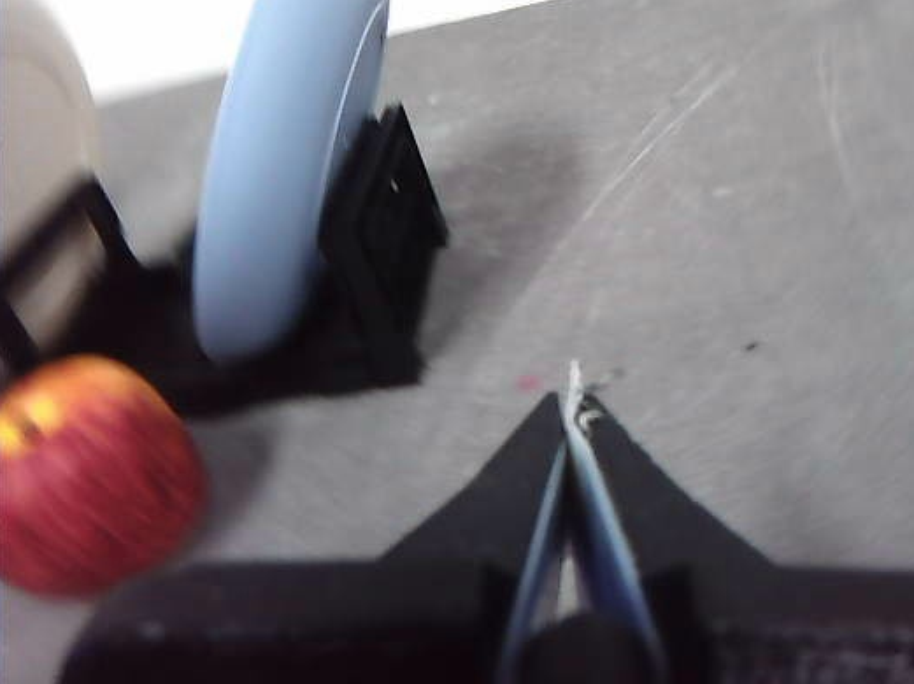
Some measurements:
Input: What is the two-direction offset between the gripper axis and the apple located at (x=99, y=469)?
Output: Go 14.7 cm left and 7.8 cm down.
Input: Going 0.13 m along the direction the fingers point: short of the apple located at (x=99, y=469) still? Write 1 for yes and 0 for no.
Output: 0
